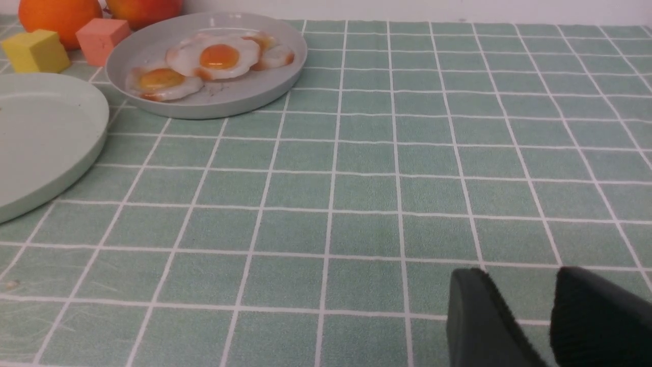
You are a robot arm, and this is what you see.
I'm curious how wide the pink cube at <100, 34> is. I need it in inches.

2

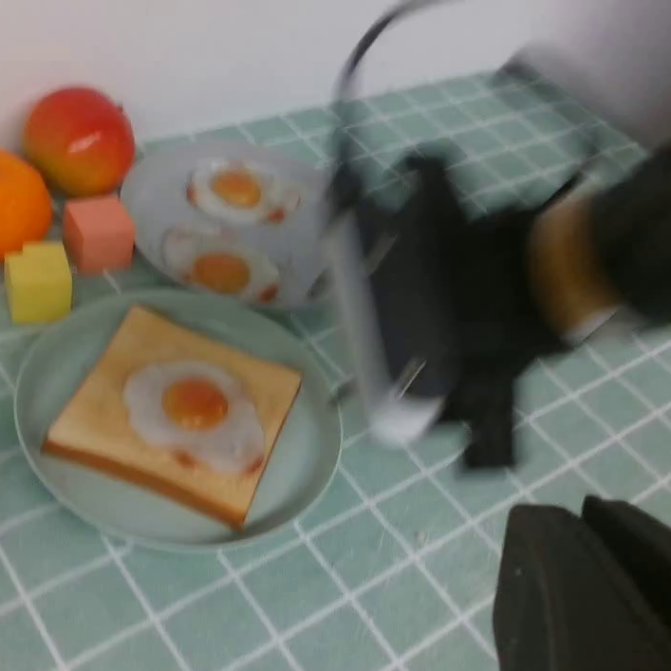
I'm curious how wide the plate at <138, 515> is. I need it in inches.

7

